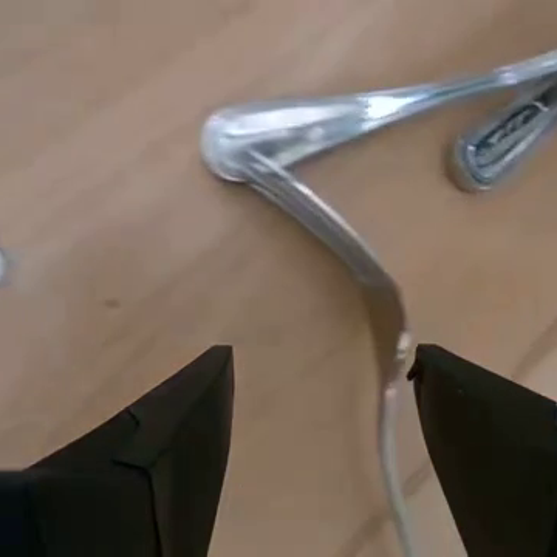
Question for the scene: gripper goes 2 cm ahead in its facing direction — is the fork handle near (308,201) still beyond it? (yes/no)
yes

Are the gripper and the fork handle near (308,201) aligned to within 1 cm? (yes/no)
no

